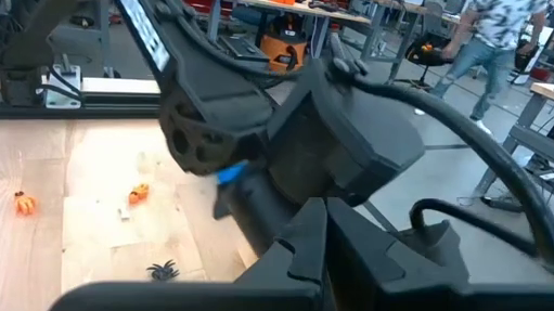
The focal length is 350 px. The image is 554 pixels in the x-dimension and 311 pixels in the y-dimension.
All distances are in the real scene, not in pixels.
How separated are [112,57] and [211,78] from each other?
3.176 metres

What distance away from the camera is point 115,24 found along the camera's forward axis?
12.348 feet

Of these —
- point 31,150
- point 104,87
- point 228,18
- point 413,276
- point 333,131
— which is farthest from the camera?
point 228,18

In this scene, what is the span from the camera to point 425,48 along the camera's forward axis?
3.644 m

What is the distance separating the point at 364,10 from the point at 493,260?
264.6 cm

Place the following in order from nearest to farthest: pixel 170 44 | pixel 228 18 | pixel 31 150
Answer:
pixel 170 44
pixel 31 150
pixel 228 18

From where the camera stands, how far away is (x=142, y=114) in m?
0.659

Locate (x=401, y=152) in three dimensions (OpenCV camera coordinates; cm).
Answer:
(6.7, -0.2, 18.6)

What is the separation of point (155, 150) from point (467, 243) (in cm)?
197.0

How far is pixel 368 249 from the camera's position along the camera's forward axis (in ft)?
0.232

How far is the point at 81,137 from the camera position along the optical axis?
575 mm

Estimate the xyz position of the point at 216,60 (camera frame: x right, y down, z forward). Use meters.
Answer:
(-0.048, -0.077, 0.283)

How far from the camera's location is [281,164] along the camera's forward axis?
204 millimetres

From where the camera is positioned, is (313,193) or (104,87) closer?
(313,193)

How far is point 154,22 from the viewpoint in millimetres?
271

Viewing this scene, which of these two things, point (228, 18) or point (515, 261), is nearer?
point (515, 261)

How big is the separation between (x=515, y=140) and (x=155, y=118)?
243.3 centimetres

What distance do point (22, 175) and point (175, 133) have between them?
35.5cm

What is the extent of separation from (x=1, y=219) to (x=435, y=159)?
9.455ft

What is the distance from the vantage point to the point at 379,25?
3.543m

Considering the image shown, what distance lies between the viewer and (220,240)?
456mm

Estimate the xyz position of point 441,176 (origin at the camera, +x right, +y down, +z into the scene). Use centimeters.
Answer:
(123.6, 15.4, 259.3)

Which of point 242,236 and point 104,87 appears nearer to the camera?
point 242,236
